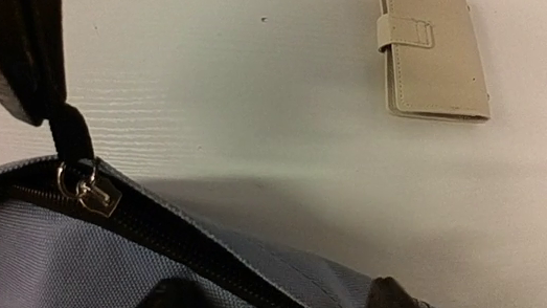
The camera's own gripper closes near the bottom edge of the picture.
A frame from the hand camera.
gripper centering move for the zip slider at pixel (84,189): Left 1.9 in and up 1.5 in
